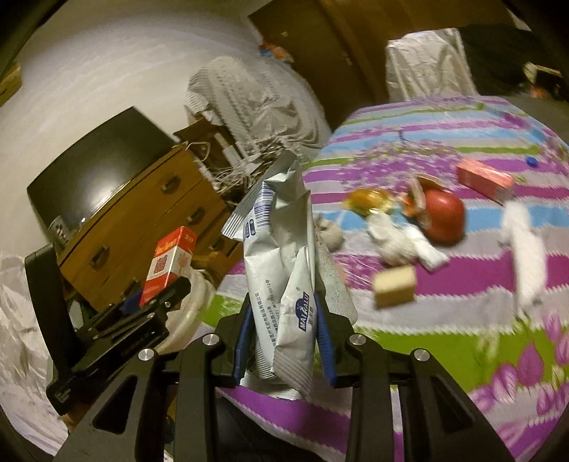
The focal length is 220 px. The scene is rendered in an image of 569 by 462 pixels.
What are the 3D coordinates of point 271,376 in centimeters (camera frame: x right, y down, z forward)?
(-0.6, 6.1, 8.6)

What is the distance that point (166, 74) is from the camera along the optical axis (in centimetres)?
114.0

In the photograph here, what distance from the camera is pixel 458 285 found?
190 millimetres

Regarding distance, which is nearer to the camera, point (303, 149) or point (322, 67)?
point (303, 149)

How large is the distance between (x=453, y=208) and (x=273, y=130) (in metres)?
1.365

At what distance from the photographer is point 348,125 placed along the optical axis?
2.908ft

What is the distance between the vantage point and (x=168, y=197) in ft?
2.808

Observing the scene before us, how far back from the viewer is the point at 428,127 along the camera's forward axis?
0.546 metres

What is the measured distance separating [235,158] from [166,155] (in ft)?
2.184

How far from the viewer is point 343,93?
2.092m

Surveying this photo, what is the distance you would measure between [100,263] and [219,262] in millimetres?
584

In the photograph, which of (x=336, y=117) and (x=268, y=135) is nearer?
(x=268, y=135)

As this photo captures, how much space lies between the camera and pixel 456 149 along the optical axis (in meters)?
0.395

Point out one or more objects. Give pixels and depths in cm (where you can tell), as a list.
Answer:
- yellow wrapper (368,199): 34.4 cm
- tan block (395,286): 21.3 cm
- pink box (485,180)

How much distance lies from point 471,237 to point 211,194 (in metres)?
1.042

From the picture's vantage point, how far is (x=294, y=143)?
1.374 m

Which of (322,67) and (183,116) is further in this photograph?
(322,67)

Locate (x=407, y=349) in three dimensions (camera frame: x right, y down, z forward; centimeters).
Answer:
(12.2, 10.7, 17.3)
